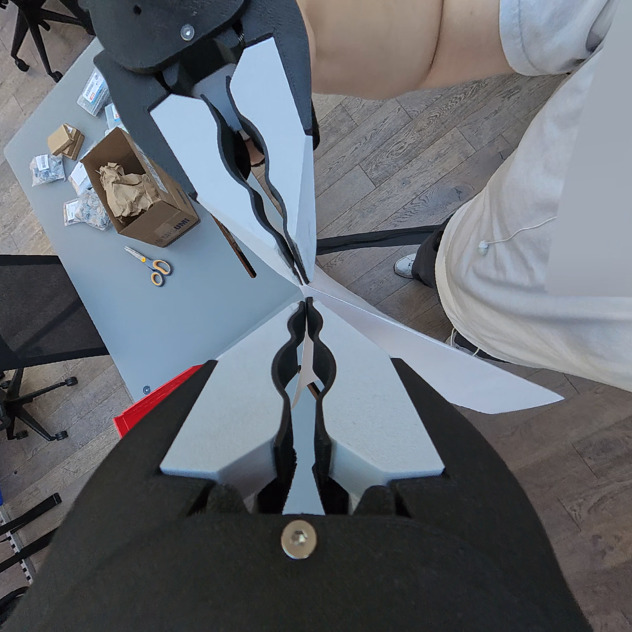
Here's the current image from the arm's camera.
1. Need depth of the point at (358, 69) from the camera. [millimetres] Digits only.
280
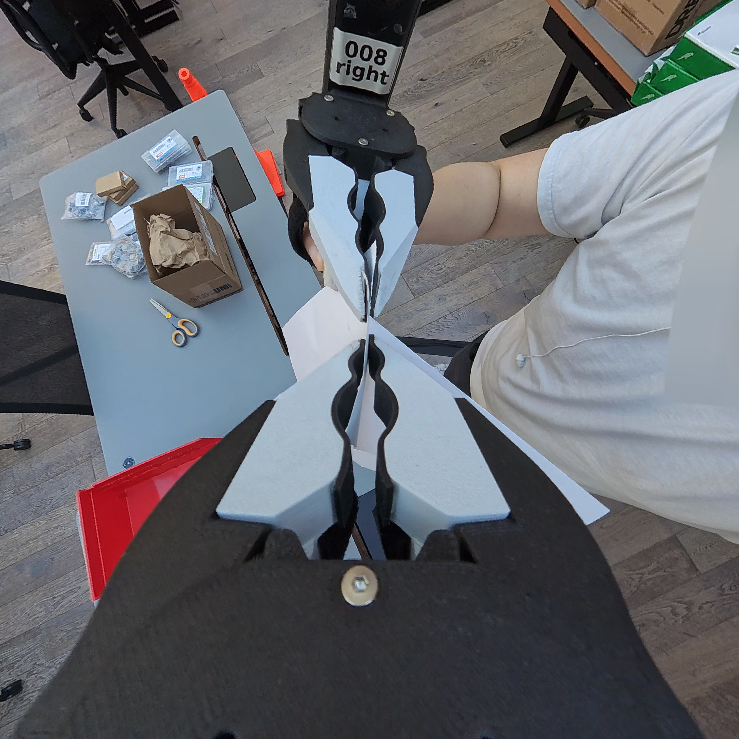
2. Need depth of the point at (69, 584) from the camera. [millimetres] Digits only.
1539
